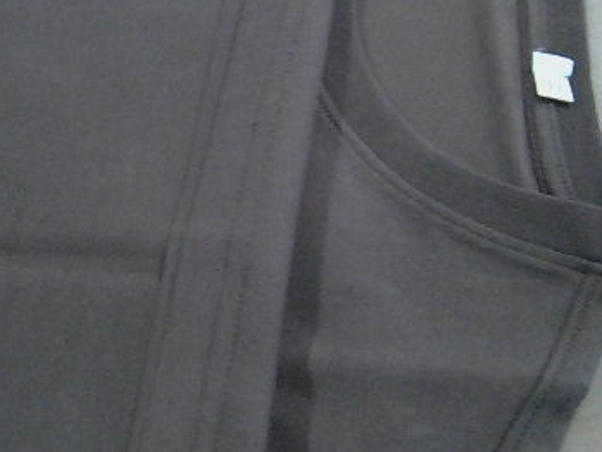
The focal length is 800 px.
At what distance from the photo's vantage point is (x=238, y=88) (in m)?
0.28

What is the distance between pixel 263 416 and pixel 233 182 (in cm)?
7.8

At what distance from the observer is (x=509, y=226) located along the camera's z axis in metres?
0.26

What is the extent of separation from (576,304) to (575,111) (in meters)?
0.07

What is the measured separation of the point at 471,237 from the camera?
0.852 feet

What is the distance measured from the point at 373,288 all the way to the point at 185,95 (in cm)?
9.4

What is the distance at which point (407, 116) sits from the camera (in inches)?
11.08

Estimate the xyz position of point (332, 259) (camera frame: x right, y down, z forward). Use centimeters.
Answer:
(1.0, 1.1, 25.3)

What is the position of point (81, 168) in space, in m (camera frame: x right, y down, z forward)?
(-0.073, -0.019, 0.261)

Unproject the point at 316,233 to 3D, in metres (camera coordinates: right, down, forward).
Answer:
(0.005, 0.003, 0.256)

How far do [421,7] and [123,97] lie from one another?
11.7cm

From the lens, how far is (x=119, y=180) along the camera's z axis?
0.849 feet

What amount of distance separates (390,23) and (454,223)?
0.286 ft

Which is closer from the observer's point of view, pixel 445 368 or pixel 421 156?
pixel 445 368

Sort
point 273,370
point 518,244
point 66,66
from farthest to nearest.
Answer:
point 66,66
point 518,244
point 273,370

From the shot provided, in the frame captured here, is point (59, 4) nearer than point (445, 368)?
No

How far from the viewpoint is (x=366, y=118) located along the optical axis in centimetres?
28.0

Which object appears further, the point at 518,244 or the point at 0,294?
the point at 518,244

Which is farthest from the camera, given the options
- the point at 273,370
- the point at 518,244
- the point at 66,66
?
the point at 66,66

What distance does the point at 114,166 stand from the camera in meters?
0.26

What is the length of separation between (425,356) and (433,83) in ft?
0.34

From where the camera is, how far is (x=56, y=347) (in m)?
0.23

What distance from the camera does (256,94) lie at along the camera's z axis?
276 mm
